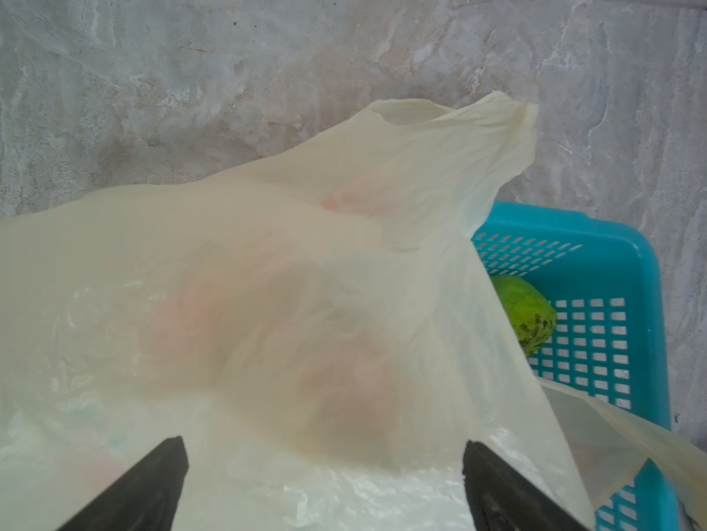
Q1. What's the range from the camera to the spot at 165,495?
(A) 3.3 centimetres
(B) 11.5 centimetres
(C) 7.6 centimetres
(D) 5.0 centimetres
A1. (C)

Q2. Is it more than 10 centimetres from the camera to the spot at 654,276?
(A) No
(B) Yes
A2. (B)

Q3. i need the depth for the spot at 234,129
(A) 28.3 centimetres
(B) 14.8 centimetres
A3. (A)

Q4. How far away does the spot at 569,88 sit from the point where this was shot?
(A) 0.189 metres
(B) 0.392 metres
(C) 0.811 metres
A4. (B)

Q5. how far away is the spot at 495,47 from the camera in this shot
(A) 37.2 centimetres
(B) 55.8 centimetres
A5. (A)

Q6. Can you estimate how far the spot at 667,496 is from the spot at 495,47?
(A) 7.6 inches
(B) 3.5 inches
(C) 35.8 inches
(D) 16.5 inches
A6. (D)

